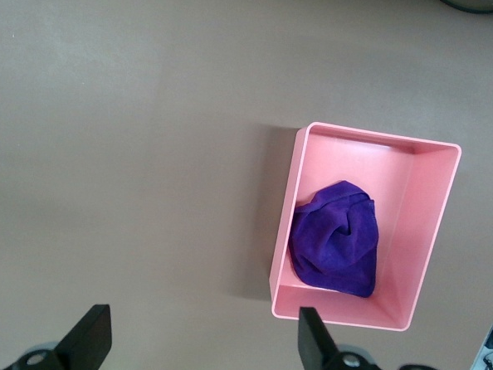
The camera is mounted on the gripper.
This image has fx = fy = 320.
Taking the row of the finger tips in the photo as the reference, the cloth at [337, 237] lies above it.
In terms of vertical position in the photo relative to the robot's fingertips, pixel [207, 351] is further down.
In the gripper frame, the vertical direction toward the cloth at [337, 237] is down.
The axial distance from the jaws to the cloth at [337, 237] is 40 centimetres.
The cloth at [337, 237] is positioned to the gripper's right.
